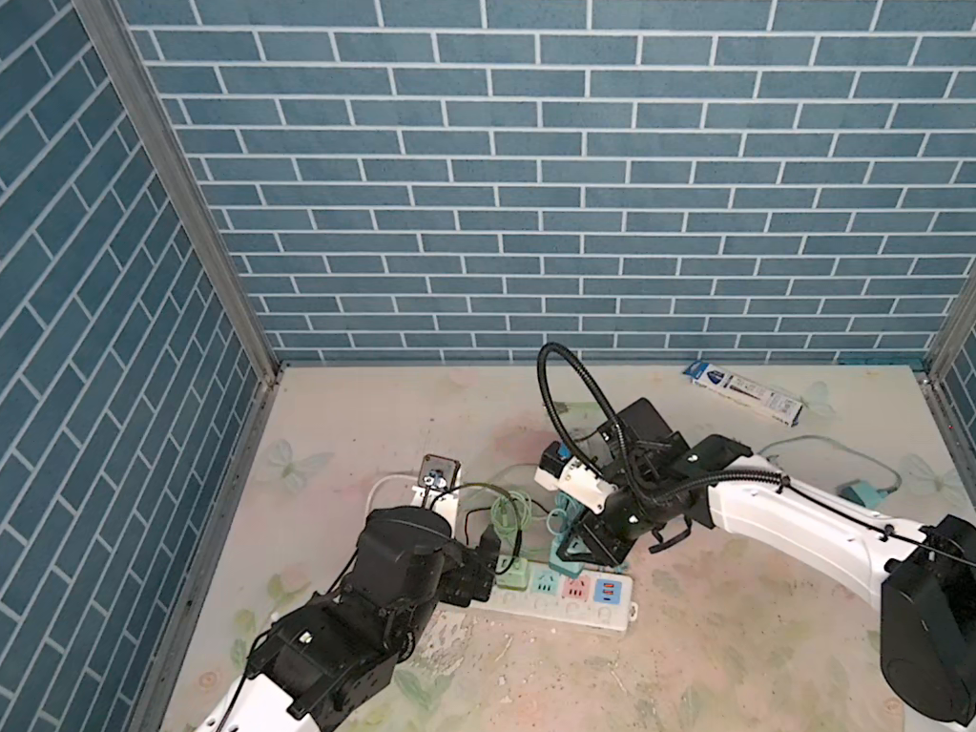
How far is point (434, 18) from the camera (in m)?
0.841
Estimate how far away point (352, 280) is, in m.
1.137
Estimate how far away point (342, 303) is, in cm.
118.1
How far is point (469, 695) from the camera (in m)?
0.876
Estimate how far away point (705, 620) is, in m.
0.938
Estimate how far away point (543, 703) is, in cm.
86.3
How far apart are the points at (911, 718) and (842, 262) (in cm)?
75.3
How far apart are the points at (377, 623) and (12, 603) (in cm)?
43.9
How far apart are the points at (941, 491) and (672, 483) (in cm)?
63.3
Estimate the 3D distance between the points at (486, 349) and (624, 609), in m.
0.553
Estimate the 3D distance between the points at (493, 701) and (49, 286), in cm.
68.2
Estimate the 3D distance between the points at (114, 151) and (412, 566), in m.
0.723
